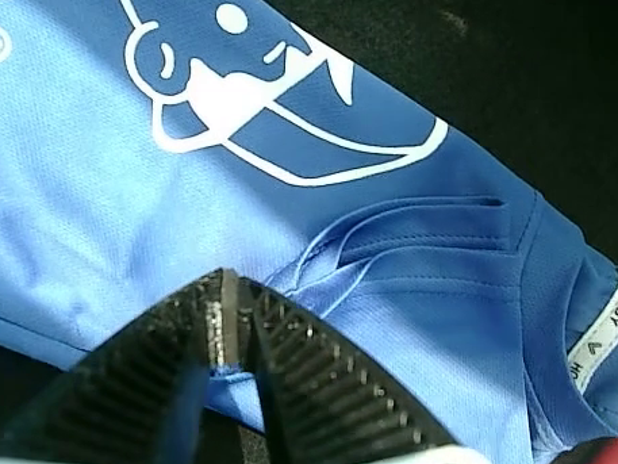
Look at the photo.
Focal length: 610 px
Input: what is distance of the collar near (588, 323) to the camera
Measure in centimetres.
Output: About 24.1 centimetres from the camera.
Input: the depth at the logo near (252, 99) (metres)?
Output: About 0.223 metres from the camera.
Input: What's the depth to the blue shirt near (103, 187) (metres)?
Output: I'd say 0.222 metres.
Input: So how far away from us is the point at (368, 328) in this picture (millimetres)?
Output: Roughly 227 millimetres from the viewpoint.
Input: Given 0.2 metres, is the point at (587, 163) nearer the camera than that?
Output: No.
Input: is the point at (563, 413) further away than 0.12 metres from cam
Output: Yes.
